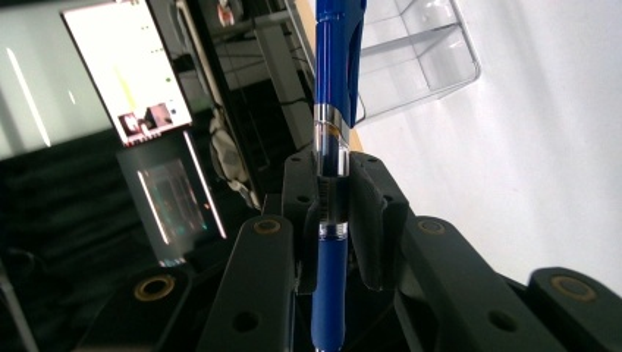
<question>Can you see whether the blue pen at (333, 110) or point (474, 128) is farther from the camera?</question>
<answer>point (474, 128)</answer>
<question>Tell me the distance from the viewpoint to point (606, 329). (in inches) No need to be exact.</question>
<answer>2 in</answer>
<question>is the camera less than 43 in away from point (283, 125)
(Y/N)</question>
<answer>N</answer>
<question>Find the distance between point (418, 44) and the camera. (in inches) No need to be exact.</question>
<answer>9 in</answer>
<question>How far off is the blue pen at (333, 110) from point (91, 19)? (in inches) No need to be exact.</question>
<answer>76 in</answer>
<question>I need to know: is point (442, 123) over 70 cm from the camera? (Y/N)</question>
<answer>N</answer>
